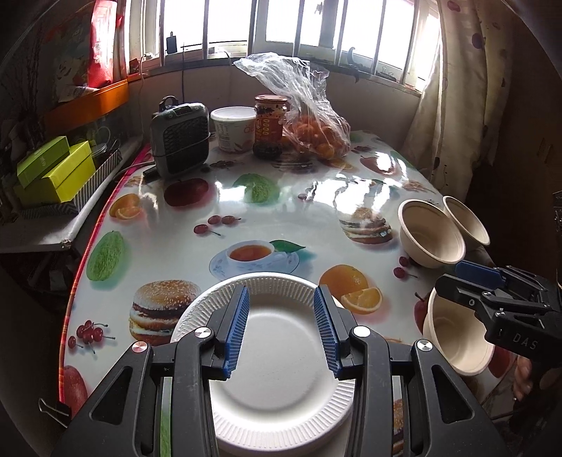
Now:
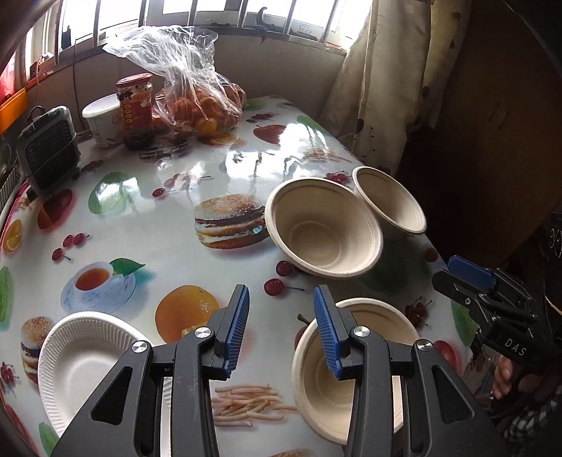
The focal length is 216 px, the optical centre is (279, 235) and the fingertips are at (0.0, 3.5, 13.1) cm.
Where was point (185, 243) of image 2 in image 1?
[334, 236]
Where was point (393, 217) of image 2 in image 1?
[471, 233]
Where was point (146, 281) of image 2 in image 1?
[309, 258]
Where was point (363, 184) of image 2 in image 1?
[450, 209]
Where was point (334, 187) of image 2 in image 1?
[433, 209]
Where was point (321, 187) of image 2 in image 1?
[426, 208]
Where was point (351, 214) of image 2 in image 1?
[444, 230]
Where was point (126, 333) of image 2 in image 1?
[311, 289]
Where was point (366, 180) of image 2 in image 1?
[451, 207]
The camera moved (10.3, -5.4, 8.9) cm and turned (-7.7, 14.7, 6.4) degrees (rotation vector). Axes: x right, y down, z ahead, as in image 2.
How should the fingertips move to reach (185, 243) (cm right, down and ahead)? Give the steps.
Match in image 1: (334, 236)
Lens distortion: too large to triangulate
Depth by eye ≈ 22.4 cm
Right of the camera ≈ -10.5 cm
Down from the camera ≈ 0.9 cm
From the fingertips = (right, down, depth) - fingertips = (-10.5, 0.9, 22.4) - (0.0, 3.5, 13.1) = (-10.5, -2.6, 9.3) cm
Is that point where the fingertips would close? no
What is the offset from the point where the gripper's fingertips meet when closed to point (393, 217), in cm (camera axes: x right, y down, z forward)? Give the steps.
Match in image 1: (471, 233)
Lens distortion: too large to triangulate
Depth by eye ≈ 31.0 cm
Right of the camera ≈ 18.1 cm
Down from the camera ≈ -2.9 cm
From the fingertips = (right, down, depth) - fingertips = (18.1, -2.9, 31.0) - (0.0, 3.5, 13.1) = (18.1, -6.4, 17.9) cm
Is that point where the fingertips would close? no
